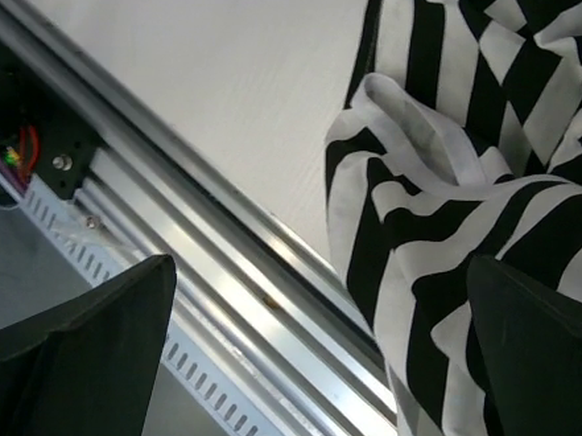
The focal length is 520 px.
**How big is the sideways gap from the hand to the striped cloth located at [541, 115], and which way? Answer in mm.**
104 millimetres right.

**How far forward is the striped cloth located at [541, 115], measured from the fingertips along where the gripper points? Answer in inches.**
4.2 inches.

